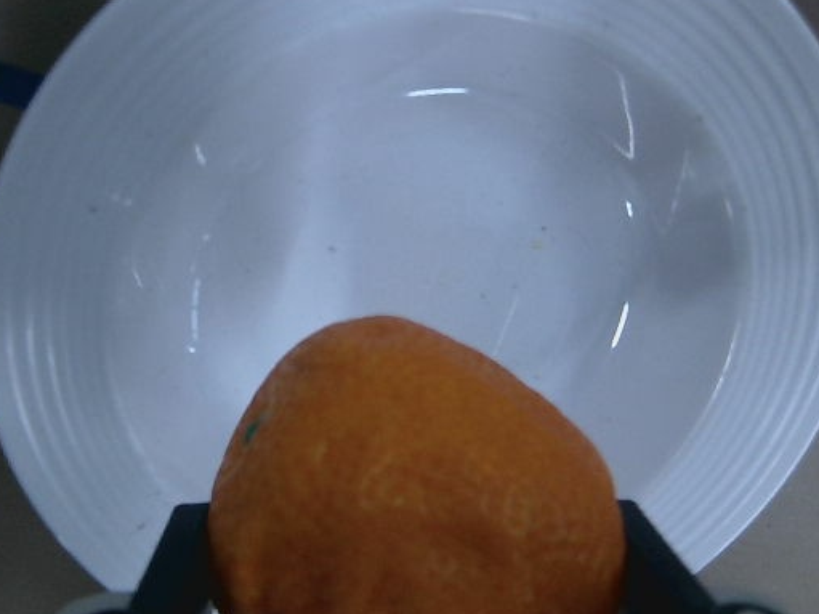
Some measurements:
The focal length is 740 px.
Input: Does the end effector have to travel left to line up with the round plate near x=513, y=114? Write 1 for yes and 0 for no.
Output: 0
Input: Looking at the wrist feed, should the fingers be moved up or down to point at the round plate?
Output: up
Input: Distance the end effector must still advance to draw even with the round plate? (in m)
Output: 0.034
